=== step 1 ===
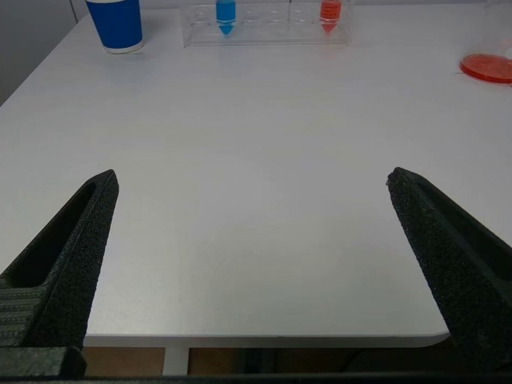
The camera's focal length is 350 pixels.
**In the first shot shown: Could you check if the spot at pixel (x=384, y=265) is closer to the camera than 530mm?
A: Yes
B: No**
A: Yes

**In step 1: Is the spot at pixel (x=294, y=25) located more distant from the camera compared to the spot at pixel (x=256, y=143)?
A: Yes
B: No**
A: Yes

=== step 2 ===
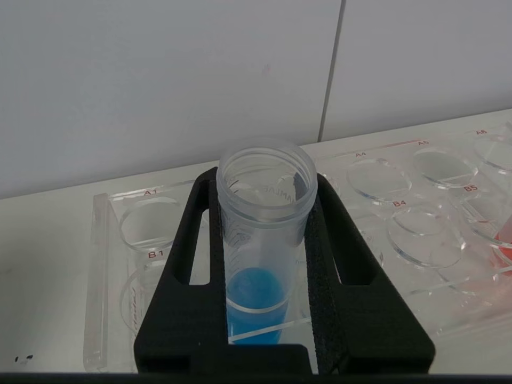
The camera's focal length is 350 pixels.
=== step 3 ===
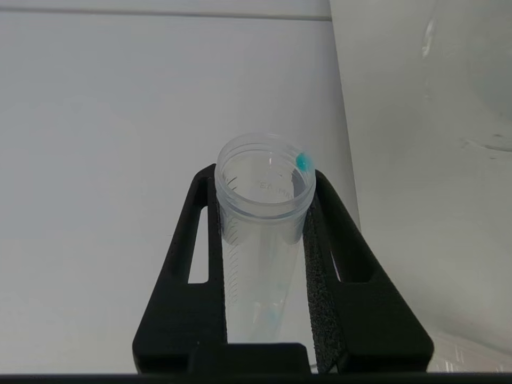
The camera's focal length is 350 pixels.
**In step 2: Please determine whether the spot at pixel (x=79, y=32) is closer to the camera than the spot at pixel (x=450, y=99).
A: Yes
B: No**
A: Yes

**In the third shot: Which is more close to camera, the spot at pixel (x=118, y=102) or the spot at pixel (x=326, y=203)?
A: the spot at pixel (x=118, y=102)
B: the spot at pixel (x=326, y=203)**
B: the spot at pixel (x=326, y=203)

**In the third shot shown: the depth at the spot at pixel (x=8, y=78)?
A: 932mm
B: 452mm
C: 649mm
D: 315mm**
D: 315mm

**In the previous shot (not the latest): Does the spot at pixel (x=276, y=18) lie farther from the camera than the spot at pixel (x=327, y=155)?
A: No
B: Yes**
A: No

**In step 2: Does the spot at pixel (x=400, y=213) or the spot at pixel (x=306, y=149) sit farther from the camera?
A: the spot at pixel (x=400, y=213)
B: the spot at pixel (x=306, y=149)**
B: the spot at pixel (x=306, y=149)

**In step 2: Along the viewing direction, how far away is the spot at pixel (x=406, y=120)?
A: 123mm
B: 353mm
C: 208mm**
B: 353mm

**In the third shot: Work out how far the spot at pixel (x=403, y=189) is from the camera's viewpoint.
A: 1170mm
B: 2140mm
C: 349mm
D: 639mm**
C: 349mm

